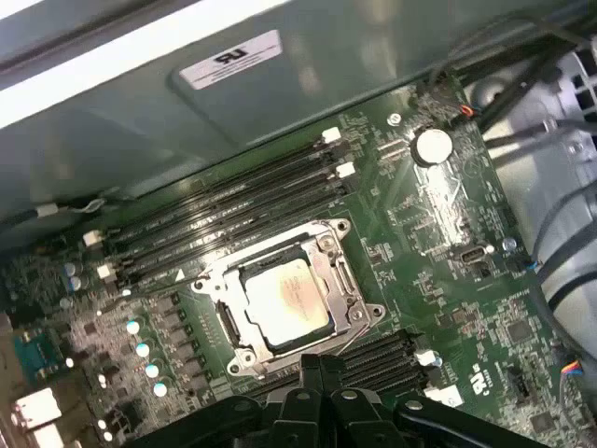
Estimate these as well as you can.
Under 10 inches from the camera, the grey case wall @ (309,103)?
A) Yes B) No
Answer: A
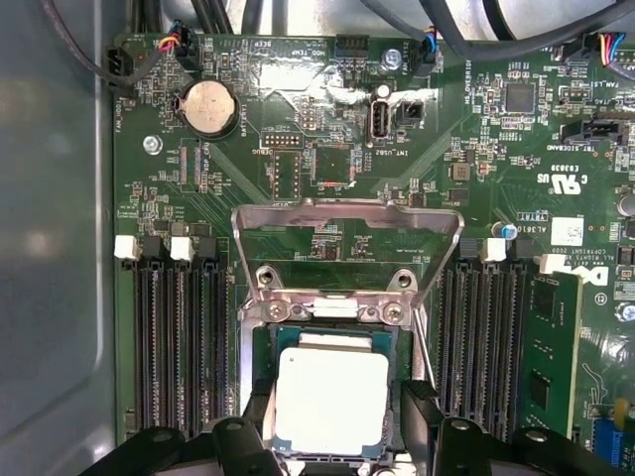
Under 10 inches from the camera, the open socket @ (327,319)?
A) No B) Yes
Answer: B
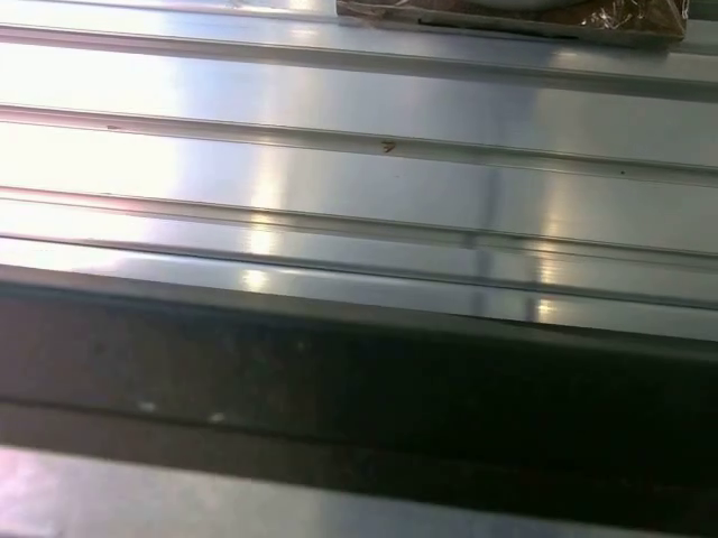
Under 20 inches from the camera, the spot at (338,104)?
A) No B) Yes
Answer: B
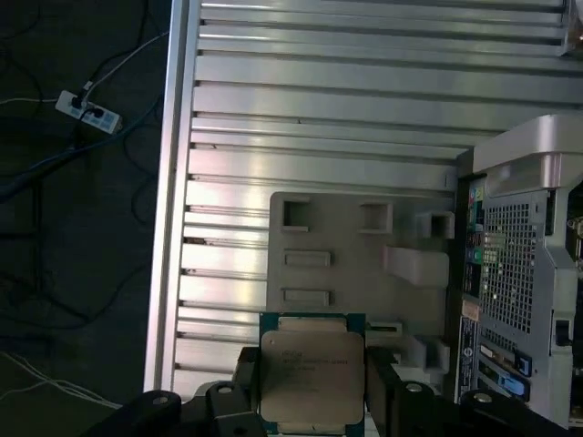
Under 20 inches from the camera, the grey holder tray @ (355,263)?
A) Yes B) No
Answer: A
